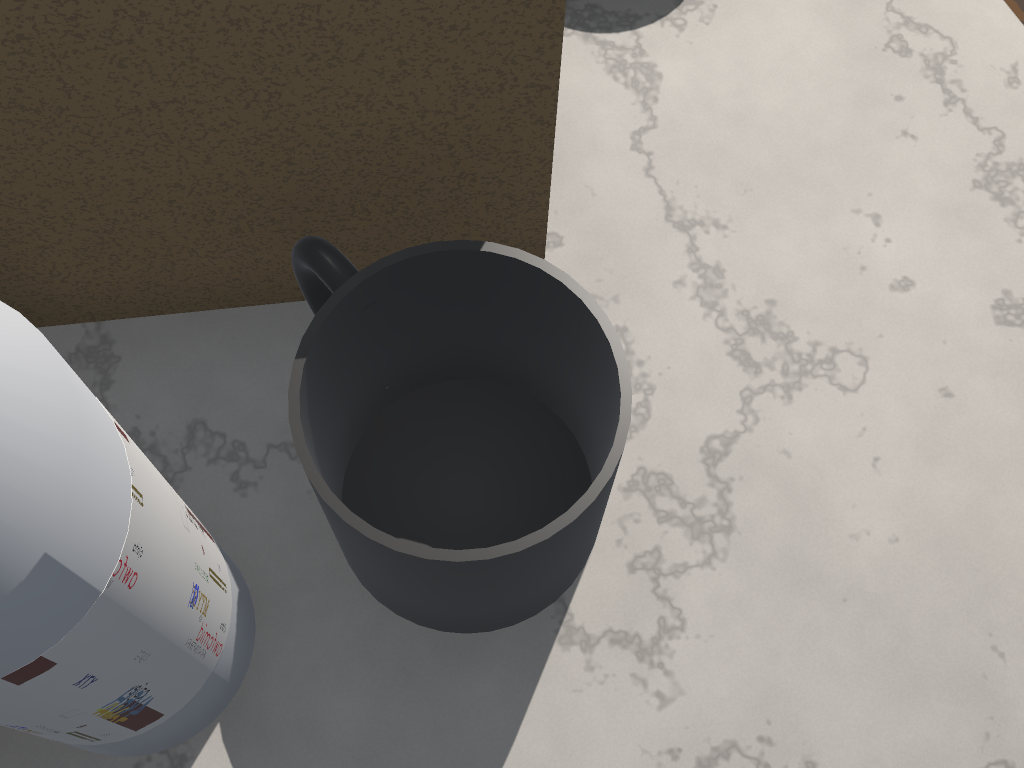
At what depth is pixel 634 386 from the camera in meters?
0.441

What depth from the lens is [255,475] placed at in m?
0.427

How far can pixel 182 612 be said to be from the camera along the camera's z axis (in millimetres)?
317

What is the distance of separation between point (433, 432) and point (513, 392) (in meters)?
0.031

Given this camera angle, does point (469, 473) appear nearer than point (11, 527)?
No

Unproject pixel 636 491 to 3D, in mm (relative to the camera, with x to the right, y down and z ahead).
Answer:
(43, 37, 427)

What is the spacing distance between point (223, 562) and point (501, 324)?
0.363 ft

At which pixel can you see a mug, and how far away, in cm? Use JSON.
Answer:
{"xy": [458, 425], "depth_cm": 43.0}

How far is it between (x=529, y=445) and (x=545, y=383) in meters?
0.025

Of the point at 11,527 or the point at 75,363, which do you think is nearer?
the point at 11,527

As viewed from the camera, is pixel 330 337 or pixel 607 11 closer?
pixel 330 337

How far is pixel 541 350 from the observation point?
1.291 feet

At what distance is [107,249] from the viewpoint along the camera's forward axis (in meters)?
0.400

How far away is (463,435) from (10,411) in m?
0.221

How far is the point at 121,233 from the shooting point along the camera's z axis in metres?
0.391

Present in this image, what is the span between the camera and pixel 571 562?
373 mm

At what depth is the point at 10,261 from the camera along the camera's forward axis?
1.311 ft

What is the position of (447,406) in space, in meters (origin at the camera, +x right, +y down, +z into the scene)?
(-0.022, 0.008, 0.433)
